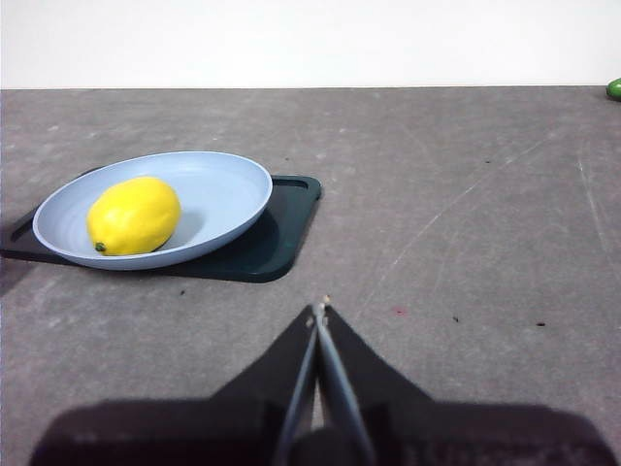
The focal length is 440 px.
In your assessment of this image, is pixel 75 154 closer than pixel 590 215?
No

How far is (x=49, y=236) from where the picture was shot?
35.0 cm

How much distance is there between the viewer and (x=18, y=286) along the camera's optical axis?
1.128ft

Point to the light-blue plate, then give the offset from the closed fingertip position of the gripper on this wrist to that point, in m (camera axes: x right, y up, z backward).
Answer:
[228,189], offset (-0.089, 0.071, -0.306)

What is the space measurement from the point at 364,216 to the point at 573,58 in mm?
496

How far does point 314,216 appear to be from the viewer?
40.5cm

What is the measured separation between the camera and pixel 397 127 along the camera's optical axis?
0.58 metres

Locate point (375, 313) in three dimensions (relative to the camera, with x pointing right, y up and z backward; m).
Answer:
(0.039, -0.056, -0.298)

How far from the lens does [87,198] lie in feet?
1.36

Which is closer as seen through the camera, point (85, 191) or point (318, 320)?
point (318, 320)

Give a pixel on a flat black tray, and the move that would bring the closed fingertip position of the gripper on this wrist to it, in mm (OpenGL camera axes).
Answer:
[282, 227], offset (-32, 33, -261)

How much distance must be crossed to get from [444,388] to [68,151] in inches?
21.43

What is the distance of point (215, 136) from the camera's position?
1.933ft

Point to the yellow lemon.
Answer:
[133, 216]

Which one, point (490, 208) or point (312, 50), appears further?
point (312, 50)

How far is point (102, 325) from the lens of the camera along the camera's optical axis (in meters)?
0.30

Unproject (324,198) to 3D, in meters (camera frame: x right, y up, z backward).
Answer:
(0.006, 0.033, -0.433)

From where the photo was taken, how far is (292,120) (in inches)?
24.41

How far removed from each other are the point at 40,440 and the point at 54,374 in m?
0.04

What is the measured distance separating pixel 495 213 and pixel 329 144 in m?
0.23
